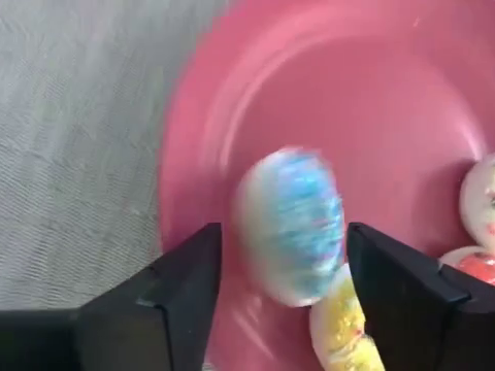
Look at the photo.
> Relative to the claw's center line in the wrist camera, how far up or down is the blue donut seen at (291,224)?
0.4 inches up
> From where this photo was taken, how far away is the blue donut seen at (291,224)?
4.0 inches
